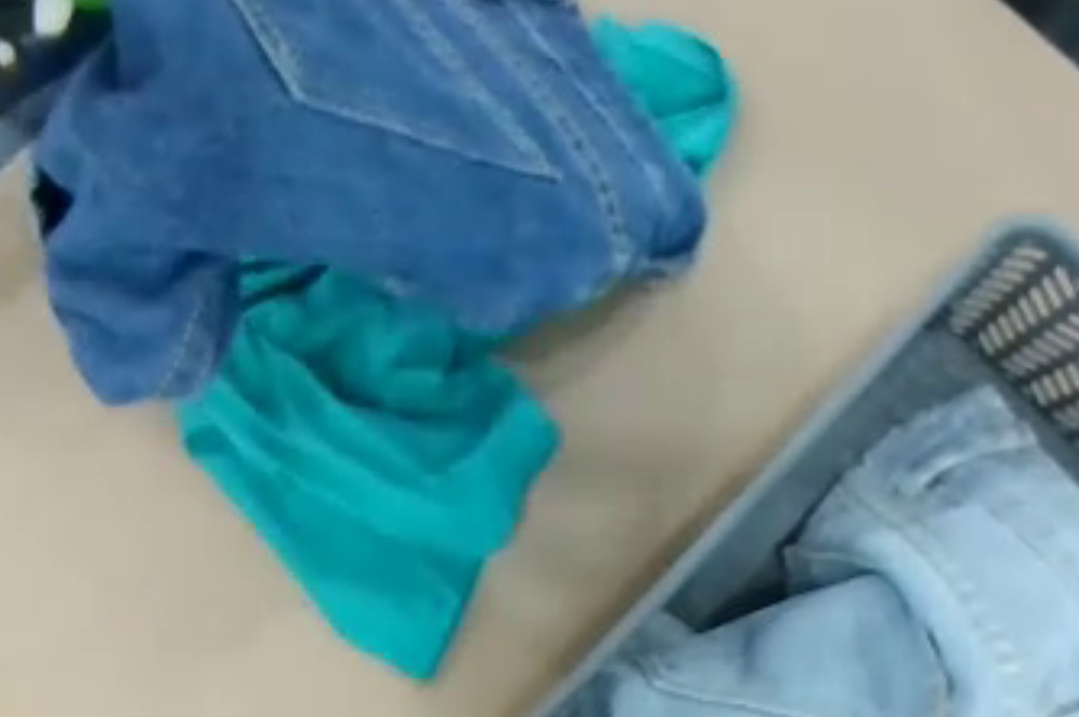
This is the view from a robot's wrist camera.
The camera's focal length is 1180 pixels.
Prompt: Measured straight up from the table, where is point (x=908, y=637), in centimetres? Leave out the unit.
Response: 11.6

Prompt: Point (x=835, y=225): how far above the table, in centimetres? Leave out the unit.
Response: 0.0

